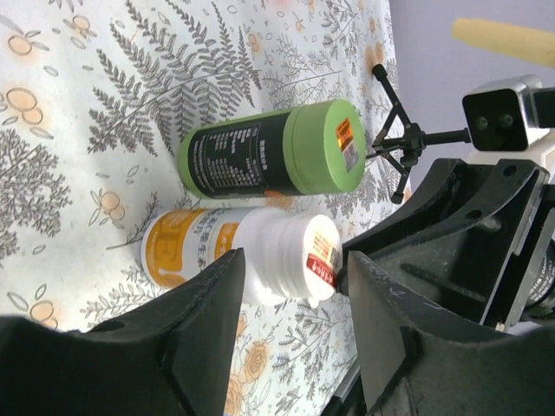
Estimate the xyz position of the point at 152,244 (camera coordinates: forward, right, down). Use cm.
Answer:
(21.0, -6.9, 2.0)

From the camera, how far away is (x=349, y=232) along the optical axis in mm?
435

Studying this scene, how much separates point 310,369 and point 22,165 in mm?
299

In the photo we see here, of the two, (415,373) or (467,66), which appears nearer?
(415,373)

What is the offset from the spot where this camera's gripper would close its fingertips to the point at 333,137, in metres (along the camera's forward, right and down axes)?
(0.034, 0.021, -0.055)

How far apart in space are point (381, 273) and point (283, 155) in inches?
3.71

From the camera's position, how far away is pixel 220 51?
0.897 ft

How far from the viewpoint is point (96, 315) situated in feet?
0.65

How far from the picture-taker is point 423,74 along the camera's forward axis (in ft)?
1.95

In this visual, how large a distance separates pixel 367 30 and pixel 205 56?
0.32 m

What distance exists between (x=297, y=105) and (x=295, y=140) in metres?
0.18

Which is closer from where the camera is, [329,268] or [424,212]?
[329,268]

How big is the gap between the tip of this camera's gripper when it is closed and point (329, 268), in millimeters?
30

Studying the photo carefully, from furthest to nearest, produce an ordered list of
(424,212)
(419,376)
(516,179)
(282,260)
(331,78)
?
(331,78) → (424,212) → (516,179) → (282,260) → (419,376)

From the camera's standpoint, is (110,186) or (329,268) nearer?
(329,268)

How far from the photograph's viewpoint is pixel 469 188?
0.727ft

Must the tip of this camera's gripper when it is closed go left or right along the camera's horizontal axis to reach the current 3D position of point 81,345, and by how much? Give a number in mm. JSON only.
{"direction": "left", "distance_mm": 30}

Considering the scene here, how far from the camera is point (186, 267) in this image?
0.19m

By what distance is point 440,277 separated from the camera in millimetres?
187

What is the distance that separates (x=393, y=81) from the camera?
0.58m

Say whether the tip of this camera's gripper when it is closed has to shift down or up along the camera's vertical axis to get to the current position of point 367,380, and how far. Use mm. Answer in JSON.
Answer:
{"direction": "down", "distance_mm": 30}

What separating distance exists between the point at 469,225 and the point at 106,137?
0.19 metres

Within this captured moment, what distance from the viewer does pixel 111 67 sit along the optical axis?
0.678 ft

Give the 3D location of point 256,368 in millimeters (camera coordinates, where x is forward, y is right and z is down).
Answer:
(296, -16, 128)

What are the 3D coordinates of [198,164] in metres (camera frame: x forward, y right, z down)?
(0.227, -0.047, -0.026)

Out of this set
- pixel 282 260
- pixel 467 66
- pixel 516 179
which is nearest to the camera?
pixel 282 260

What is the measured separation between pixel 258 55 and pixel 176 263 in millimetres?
193
